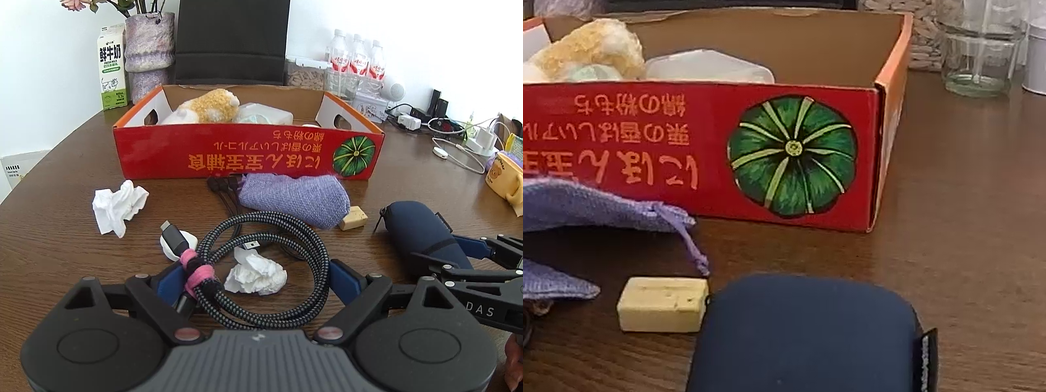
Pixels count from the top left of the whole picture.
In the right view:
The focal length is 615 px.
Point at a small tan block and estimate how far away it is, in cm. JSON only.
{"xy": [660, 304], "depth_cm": 21.9}
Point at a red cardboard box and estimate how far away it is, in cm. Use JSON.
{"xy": [644, 162], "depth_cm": 28.8}
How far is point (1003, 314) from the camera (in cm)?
23.6
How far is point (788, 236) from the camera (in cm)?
28.5
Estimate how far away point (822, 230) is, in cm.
29.0
